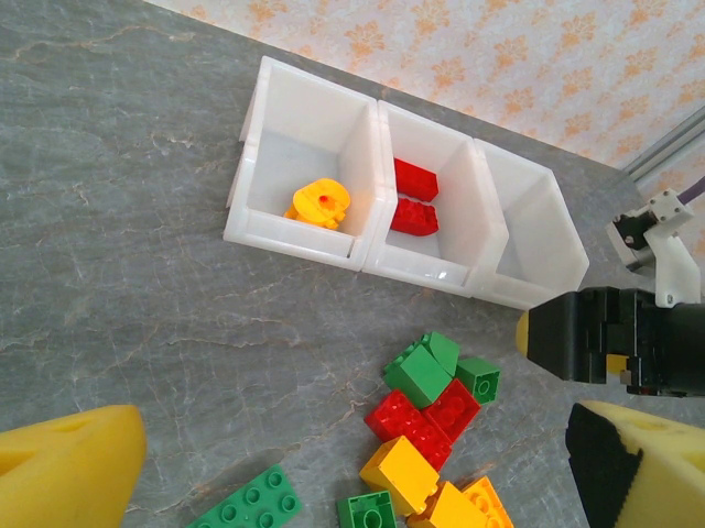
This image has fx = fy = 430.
- teleop check: sideways distance from claw to the red plastic brick at <452, 413>? Use a full sentence.
- The left/right displacement of the red plastic brick at <452, 413> relative to the tool tip is 81 mm right.
- In a straight line, how far is the glossy red brick at <394, 418> from the fingertips? Reply in plain English.
- Distance from the fingertips to the glossy red brick at <394, 418>: 251 mm.
- Find the distance between the red plastic brick at <452, 413> and the camera. Use a full sentence.
- The distance from the camera to the red plastic brick at <452, 413> comes out to 349 mm.
- Is the green brick at <478, 374> at a distance of less than 400 mm from the tips of the gripper fingers? True or false?
- true
